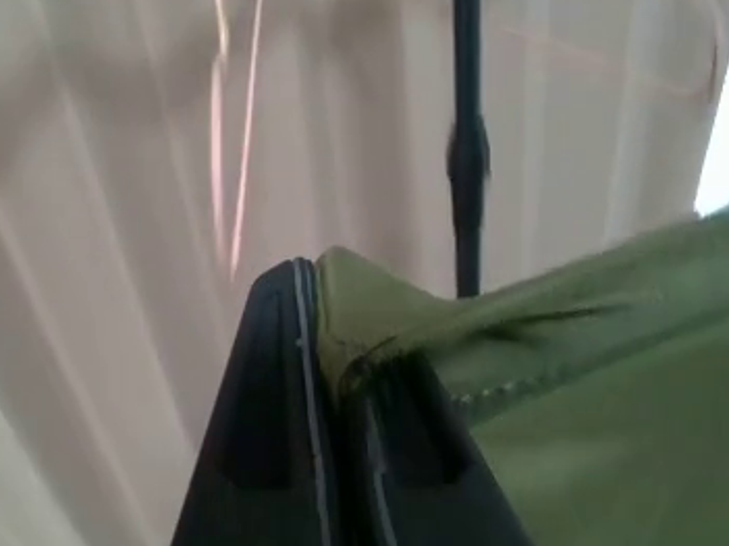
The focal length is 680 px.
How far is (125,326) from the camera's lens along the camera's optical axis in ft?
2.486

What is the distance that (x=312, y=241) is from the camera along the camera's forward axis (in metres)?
0.856

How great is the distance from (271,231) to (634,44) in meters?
0.615

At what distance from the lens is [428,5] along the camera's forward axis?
32.17 inches

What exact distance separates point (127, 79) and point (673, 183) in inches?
37.62

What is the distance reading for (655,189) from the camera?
1.230 m

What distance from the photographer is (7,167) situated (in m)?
0.627

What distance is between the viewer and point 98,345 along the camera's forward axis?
760 mm

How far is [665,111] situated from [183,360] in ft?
2.792

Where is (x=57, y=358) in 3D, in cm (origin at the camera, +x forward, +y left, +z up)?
(75.2, 36.6, -10.0)

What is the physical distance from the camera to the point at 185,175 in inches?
28.83

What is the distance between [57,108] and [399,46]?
39.8 centimetres

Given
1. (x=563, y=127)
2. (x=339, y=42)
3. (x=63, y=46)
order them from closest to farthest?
1. (x=63, y=46)
2. (x=339, y=42)
3. (x=563, y=127)

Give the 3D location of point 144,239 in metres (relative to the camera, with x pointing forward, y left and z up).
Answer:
(0.724, 0.246, 0.038)

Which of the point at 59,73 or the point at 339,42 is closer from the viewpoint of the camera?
the point at 59,73

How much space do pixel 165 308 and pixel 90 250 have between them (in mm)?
117

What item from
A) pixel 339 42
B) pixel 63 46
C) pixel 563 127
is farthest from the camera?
pixel 563 127

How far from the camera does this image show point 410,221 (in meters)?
0.932

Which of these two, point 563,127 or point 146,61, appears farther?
point 563,127

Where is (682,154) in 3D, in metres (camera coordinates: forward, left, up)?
(1.218, -0.517, 0.194)

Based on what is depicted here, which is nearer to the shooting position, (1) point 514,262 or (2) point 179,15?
(2) point 179,15

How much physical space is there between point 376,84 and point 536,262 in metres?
0.447

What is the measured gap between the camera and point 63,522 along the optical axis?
81.1 cm
